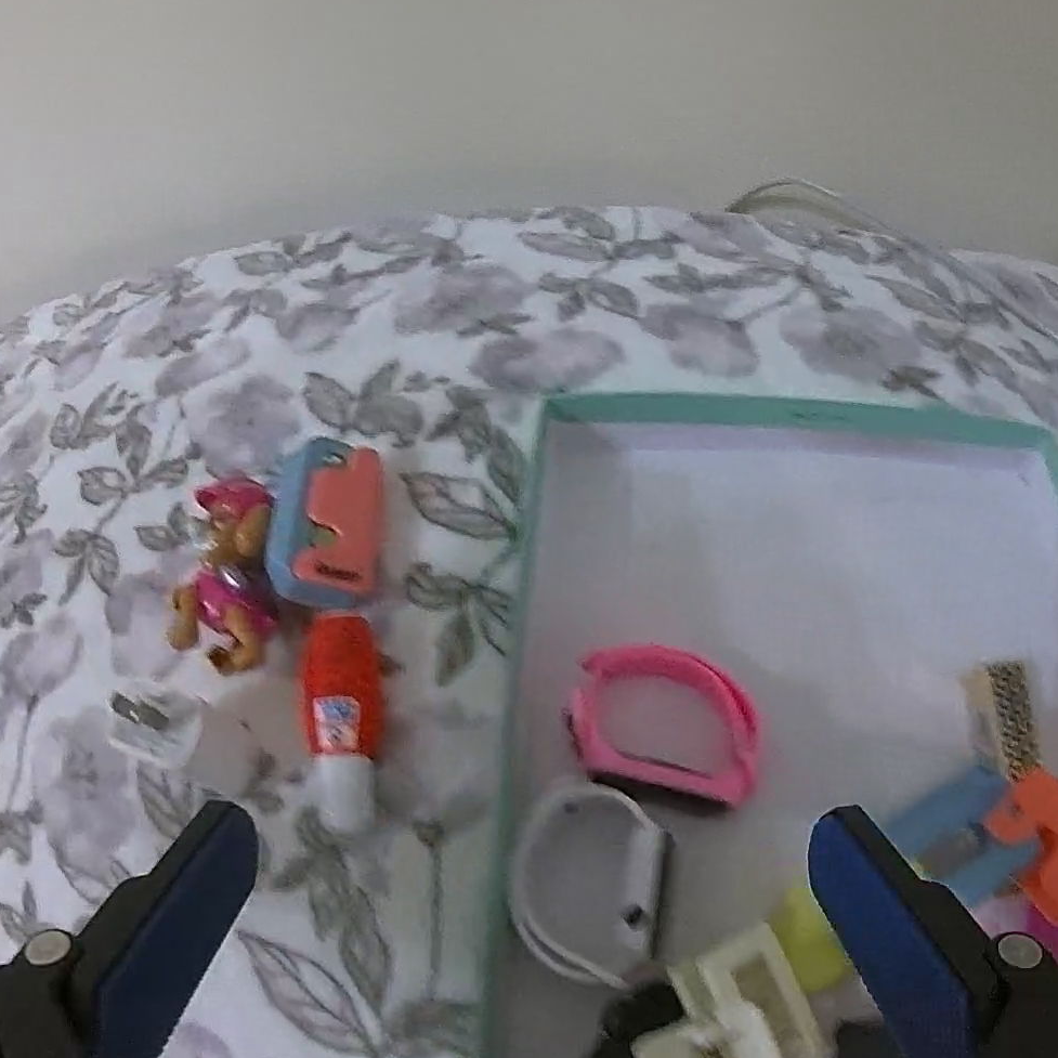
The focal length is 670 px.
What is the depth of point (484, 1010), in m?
0.167
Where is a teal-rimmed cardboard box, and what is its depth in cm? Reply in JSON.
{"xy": [849, 559], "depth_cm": 23.5}
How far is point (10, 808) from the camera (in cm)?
22.9
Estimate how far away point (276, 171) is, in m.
0.391
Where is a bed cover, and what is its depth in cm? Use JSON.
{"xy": [1, 510], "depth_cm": 32.3}
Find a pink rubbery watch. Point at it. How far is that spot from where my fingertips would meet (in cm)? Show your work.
Where the fingertips would meet: pixel (533, 794), depth ≈ 12.9 cm
Pink rubbery watch: pixel (722, 788), depth ≈ 18.5 cm
Forward = object depth − fingertip depth = 18.5 − 12.9 = 5.6 cm
Right of the fingertips ≈ 5.6 cm
Down from the fingertips ≈ 1.6 cm
Total distance = √(forward² + right² + down²) = √(5.6² + 5.6² + 1.6²) = 8.1 cm
